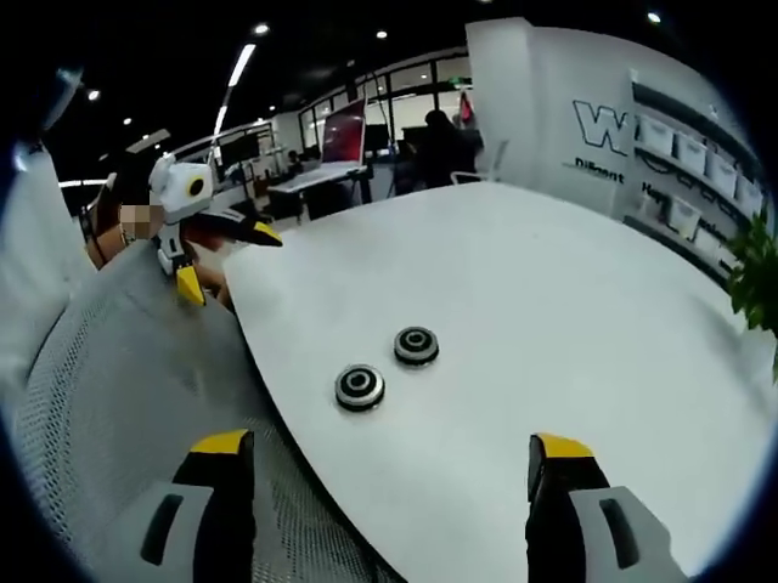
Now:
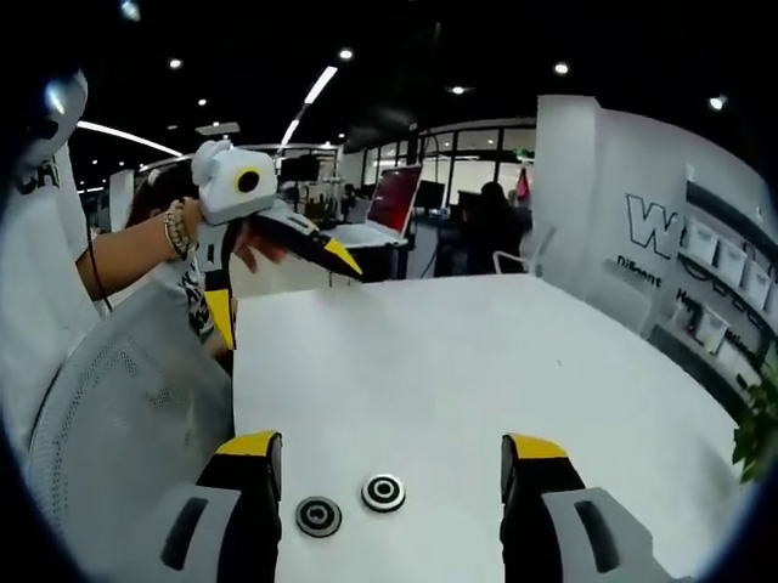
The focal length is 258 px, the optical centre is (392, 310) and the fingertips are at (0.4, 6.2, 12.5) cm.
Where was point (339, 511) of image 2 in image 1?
[380, 373]
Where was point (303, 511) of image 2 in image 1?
[343, 381]
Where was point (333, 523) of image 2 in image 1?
[375, 389]
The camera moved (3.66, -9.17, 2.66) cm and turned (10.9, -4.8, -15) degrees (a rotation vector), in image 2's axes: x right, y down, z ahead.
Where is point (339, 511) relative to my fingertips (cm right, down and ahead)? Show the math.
Match in image 1: (380, 373)
Lens distortion: too large to triangulate
Depth ≈ 18.3 cm
Right of the camera ≈ -4.9 cm
Down from the camera ≈ 18.9 cm
From the fingertips = (right, down, depth) - fingertips = (-4.9, 18.9, 18.3) - (0.4, 6.2, 12.5) = (-5.3, 12.7, 5.8) cm
Is that point where the fingertips would close? no
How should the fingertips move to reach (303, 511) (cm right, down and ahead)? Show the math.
Match in image 1: (343, 381)
Lens distortion: too large to triangulate
Depth ≈ 17.3 cm
Right of the camera ≈ -8.2 cm
Down from the camera ≈ 18.6 cm
From the fingertips = (right, down, depth) - fingertips = (-8.2, 18.6, 17.3) - (0.4, 6.2, 12.5) = (-8.6, 12.4, 4.8) cm
Is that point where the fingertips would close? no
